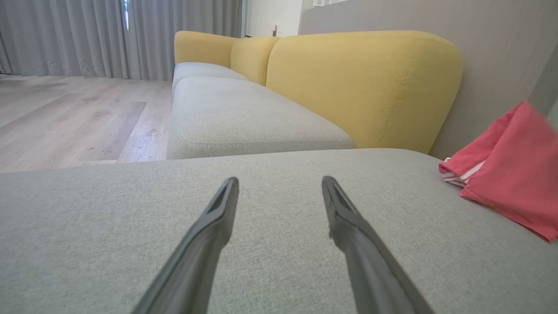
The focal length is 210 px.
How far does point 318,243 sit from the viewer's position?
19.8 cm

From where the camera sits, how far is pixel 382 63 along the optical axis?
0.645 m

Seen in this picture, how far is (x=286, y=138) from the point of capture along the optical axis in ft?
1.916

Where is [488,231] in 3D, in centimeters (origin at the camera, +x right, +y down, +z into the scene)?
(26.6, 8.3, 25.8)

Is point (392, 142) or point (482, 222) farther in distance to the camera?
point (392, 142)

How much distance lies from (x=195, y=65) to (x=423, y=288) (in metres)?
2.208

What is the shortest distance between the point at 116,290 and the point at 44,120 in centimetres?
184.4

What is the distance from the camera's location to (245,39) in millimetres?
2046

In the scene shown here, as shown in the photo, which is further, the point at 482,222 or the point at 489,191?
the point at 489,191

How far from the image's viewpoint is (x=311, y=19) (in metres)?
1.498

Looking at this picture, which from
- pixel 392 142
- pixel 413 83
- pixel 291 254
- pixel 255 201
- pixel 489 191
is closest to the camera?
pixel 291 254

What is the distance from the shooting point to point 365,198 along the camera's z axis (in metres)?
0.277

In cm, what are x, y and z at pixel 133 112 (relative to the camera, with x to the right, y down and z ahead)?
(-114.2, -42.0, 163.7)

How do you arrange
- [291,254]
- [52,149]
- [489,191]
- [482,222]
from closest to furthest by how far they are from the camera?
1. [291,254]
2. [482,222]
3. [489,191]
4. [52,149]

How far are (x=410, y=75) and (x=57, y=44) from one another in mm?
3830

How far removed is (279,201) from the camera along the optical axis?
0.805ft

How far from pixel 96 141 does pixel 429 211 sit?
1.479 metres

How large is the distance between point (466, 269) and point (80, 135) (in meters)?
1.648

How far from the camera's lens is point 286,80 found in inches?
48.17

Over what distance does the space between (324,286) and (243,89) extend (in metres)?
0.999

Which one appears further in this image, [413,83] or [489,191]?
[413,83]

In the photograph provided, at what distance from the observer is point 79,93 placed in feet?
6.325

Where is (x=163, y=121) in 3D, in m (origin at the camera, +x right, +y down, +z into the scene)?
(-0.841, -0.324, 1.539)
